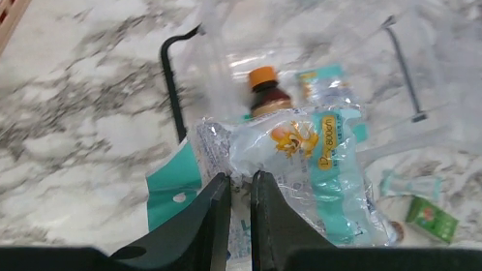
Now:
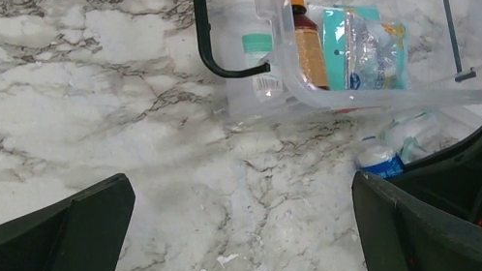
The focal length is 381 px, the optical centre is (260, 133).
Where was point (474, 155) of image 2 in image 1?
moved
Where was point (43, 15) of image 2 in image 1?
[63, 130]
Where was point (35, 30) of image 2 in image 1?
[59, 143]
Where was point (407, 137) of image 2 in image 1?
[386, 170]
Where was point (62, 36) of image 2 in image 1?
[80, 143]
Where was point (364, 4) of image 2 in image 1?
[329, 60]
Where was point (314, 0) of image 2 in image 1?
[283, 66]
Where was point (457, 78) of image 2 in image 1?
[413, 120]
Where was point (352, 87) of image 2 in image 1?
hidden
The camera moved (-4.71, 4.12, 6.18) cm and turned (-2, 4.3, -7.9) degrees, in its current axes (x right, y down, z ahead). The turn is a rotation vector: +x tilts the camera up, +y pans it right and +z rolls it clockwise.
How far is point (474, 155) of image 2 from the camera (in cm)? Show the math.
In image 1: it moved, so can't triangulate
Depth ≈ 28.9 cm
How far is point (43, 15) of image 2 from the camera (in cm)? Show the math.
In image 1: (63, 130)
Lens distortion: small
Without the rotation = (63, 130) rotated by (2, -4.3, 7.9) degrees = (28, 86)
Disparity in y = 86 - 15 = 71 px
Pixels from centre = 86 - 133 = -47 px
Depth = (focal length · move down - pixels from centre · move ahead) / disparity = (381 · 4.12 - (-47) · 6.18) / 71 = (1569.72 - (-290.46)) / 71 = 1860.18 / 71 = 26.2 cm
